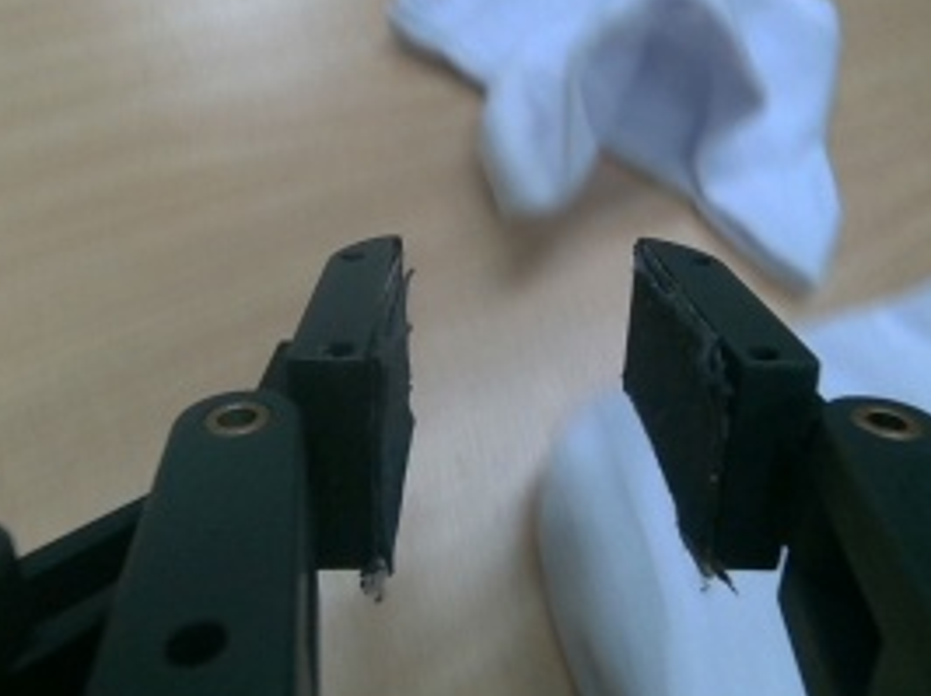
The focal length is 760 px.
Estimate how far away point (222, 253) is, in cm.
17.4
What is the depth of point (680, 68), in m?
0.193
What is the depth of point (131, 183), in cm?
18.1
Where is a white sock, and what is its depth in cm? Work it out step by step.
Position in the image: (663, 68)
Edges: (392, 24), (823, 133)
Size in the image = √((823 − 392)² + (133 − 24)²) = 445 px
Real size ≈ 12.3 cm
Depth = focal length × real size ÷ size in the image = 760 × 12.3 ÷ 445 = 21.0 cm
